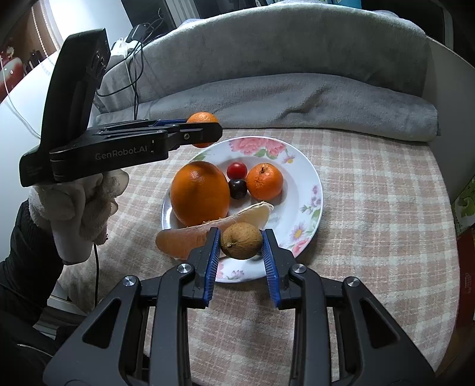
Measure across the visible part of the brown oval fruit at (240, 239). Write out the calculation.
Actual span: about 2.4 cm
Opposite edges: (240, 222), (242, 259)
Span in pixels = sqrt((242 - 240)^2 + (259 - 222)^2) = 37 px
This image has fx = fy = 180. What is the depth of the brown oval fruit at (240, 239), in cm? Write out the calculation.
Depth = focal length * actual span / span in pixels = 180 * 2.4 / 37 = 11.7 cm
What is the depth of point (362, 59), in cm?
17.8
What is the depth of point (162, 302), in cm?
5.3
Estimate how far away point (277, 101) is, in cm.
26.3
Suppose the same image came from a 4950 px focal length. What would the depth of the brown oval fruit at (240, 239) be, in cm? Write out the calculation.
Depth = focal length * actual span / span in pixels = 4950 * 2.4 / 37 = 321.1 cm
